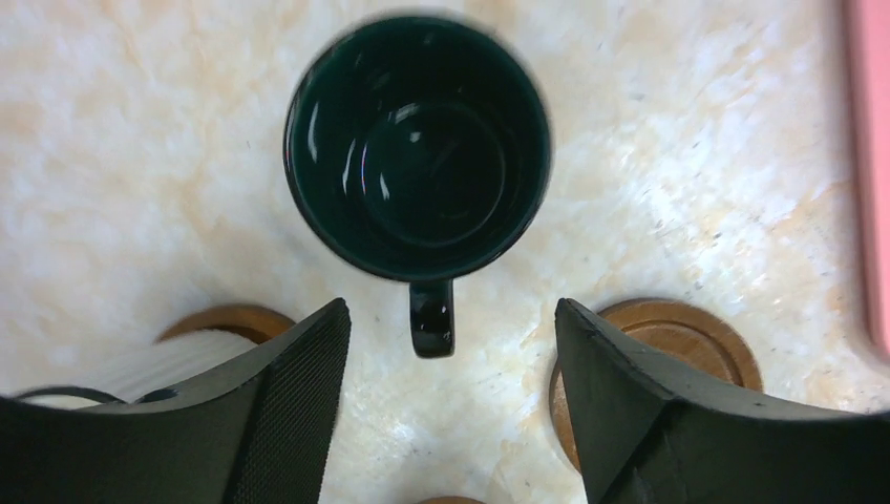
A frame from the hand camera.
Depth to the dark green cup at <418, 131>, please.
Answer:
22.6 cm
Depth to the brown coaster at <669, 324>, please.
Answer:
23.4 cm
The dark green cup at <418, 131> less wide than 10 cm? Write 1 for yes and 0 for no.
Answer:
1
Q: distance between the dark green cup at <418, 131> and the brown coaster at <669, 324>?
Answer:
16.2 cm
